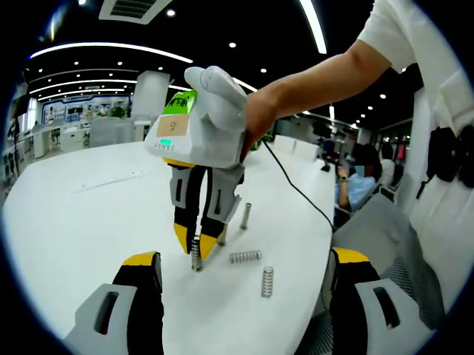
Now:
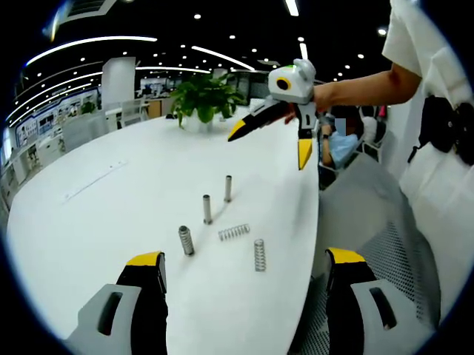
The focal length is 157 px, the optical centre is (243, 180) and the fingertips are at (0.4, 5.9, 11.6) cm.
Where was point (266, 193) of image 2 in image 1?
[281, 225]
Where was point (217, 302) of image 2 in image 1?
[217, 319]
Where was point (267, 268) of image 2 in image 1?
[273, 295]
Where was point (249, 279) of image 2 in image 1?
[254, 303]
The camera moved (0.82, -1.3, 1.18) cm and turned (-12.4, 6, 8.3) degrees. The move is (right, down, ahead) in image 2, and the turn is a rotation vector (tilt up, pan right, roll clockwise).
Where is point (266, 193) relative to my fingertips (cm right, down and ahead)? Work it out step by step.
Match in image 1: (281, 225)
Lens distortion: small
Corrected for the turn = (281, 225) rotated by (12.4, -6, -8.3) degrees = (266, 185)
Disparity in y = 185 - 193 = -8 px, too small to triangulate
Depth ≈ 37.0 cm
Right of the camera = (x - centre x) × depth / focal length = (266 - 243) × 37.0 / 157 = 5.4 cm
Down from the camera = (y - centre y) × depth / focal length = (193 - 180) × 37.0 / 157 = 3.1 cm
From the fingertips = (right, down, depth) - fingertips = (5.4, 3.1, 37.0) - (0.4, 5.9, 11.6) = (5.0, -2.8, 25.4) cm
Would the fingertips close on that exact spot? no
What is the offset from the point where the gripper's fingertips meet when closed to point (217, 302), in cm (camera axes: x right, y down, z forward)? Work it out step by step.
Match in image 1: (217, 319)
Lens distortion: too large to triangulate
Depth ≈ 15.5 cm
Right of the camera ≈ -3.3 cm
Down from the camera ≈ 15.7 cm
From the fingertips = (right, down, depth) - fingertips = (-3.3, 15.7, 15.5) - (0.4, 5.9, 11.6) = (-3.7, 9.8, 3.9) cm
Would the fingertips close on that exact spot? no
